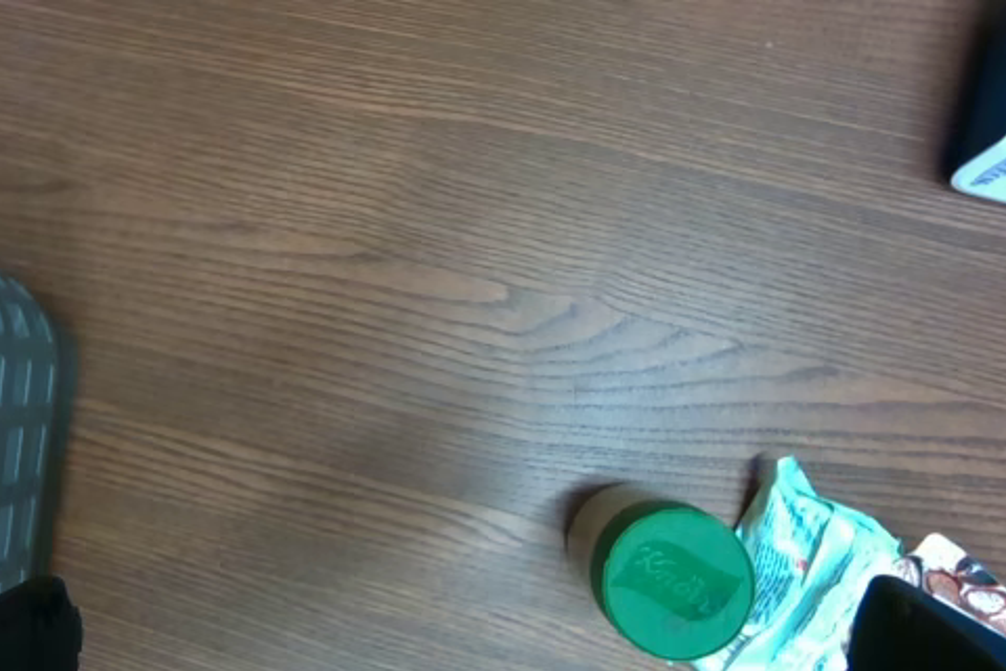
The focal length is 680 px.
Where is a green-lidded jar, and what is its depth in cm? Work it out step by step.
Location: (661, 558)
Endpoints: (627, 636), (692, 505)
Apparent size = sqrt((692 - 627)^2 + (636 - 505)^2) = 146 px
Physical size ≈ 6.3 cm
Distance = focal length * physical size / apparent size = 680 * 6.3 / 146 = 29.3 cm
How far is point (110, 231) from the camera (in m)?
0.391
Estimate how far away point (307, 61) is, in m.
0.391
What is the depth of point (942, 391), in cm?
37.3
